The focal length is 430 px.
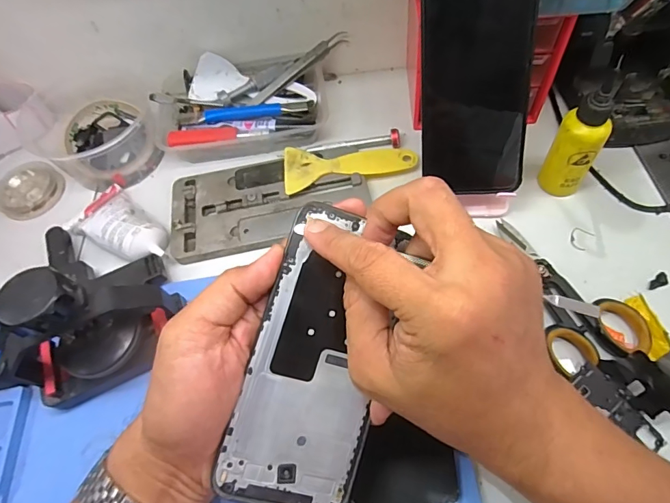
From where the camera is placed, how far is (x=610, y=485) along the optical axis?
0.618ft

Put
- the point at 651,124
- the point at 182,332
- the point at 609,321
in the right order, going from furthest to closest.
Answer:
the point at 651,124
the point at 609,321
the point at 182,332

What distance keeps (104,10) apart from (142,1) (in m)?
0.039

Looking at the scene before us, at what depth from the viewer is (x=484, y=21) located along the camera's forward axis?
0.952 feet

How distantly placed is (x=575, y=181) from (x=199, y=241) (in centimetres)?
32.9

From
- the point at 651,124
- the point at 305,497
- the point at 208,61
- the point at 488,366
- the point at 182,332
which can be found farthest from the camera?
the point at 208,61

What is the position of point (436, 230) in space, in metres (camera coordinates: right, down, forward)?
(0.045, -0.010, 0.191)

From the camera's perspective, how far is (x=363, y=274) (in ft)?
0.636

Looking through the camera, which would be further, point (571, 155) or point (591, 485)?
point (571, 155)

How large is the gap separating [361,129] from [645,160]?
271 mm

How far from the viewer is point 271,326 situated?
9.33 inches

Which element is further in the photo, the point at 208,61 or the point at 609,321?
the point at 208,61

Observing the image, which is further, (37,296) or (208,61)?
(208,61)

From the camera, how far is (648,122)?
1.236ft

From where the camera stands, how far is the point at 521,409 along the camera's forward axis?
0.190m

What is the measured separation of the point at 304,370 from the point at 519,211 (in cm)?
24.6

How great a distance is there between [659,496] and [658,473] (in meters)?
0.011

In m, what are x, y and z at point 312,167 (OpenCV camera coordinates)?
(-0.020, -0.079, 0.408)

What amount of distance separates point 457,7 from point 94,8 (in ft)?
1.123

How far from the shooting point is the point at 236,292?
0.226 metres

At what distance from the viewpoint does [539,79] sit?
38.8cm

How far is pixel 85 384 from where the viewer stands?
0.327 m

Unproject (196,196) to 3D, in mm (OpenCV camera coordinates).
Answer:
(-129, -52, 412)
